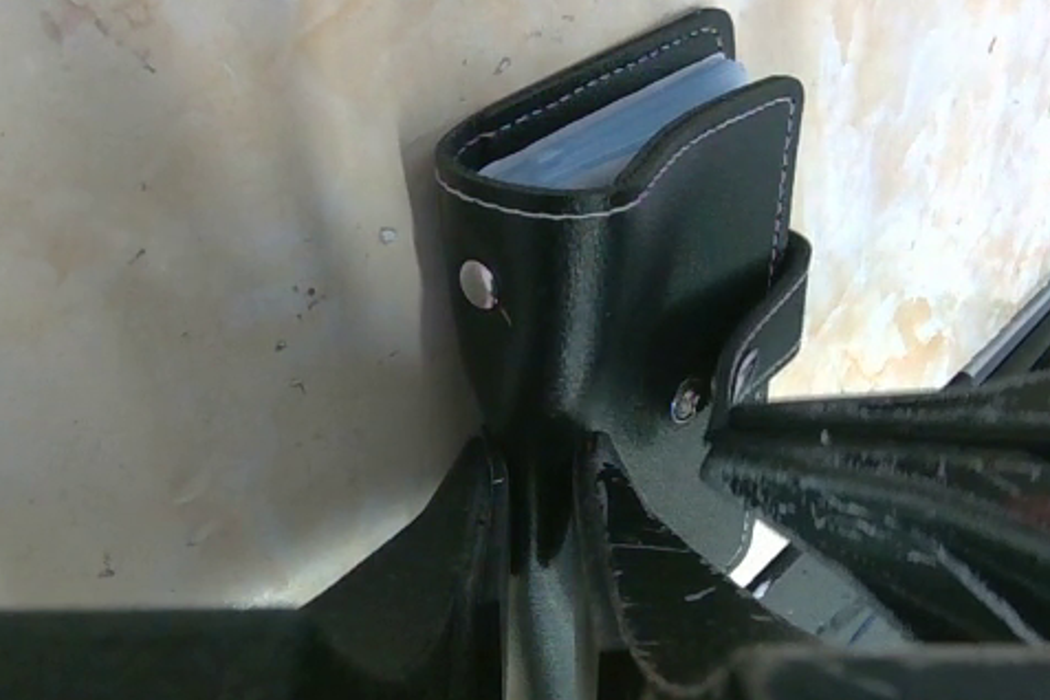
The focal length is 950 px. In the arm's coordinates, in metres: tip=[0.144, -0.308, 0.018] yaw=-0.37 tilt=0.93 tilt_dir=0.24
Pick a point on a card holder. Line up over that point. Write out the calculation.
Card holder: at (630, 278)
Spot straight below the gripper: (497, 436)
Offset right in the picture ≈ 0.002 m
Offset up in the picture ≈ 0.033 m
Picture right, in the arm's axes = (cos(yaw), sin(yaw)) = (cos(-0.37), sin(-0.37)) = (0.932, -0.362)
Picture up, in the arm's axes = (-sin(yaw), cos(yaw)) = (0.362, 0.932)
Move = offset right × picture right + offset up × picture up = 0.002 × (0.932, -0.362) + 0.033 × (0.362, 0.932) = (0.014, 0.030) m
New position = tip + move = (0.144, -0.308) + (0.014, 0.030) = (0.158, -0.278) m
Length of the move = √(0.014² + 0.030²) = 0.033 m
Already lined up (within 0.02 m)? 0.033 ≥ 0.02, so no
